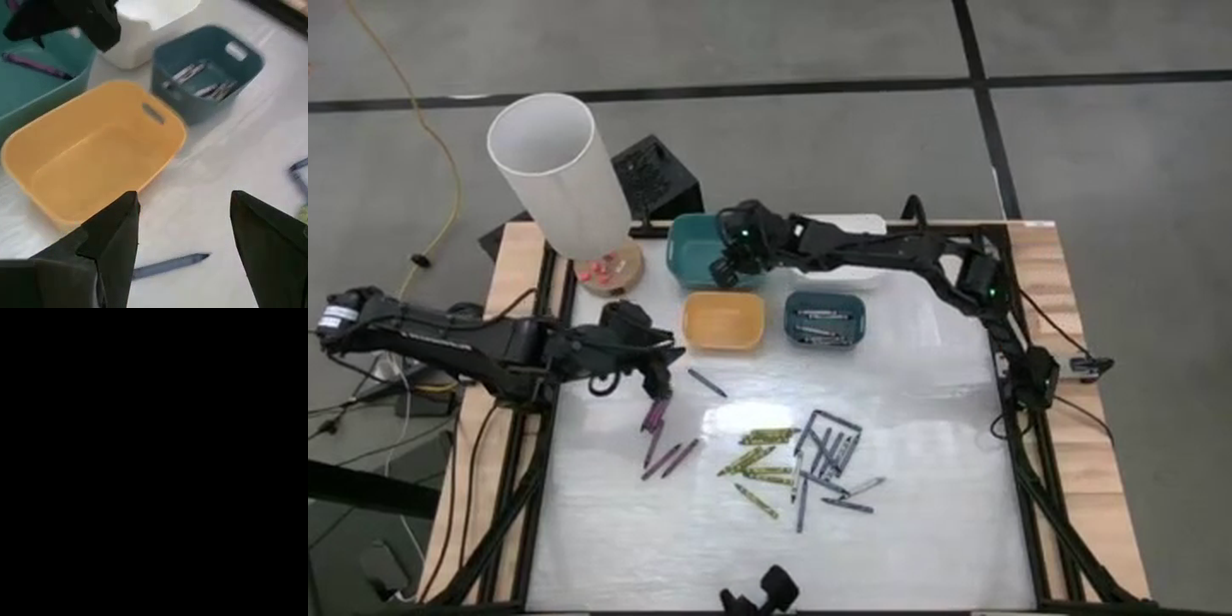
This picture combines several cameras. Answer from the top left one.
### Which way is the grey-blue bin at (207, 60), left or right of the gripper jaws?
Right

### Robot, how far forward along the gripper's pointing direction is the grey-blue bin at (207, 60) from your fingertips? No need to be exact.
Around 37 centimetres

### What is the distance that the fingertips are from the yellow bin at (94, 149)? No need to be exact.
Around 22 centimetres

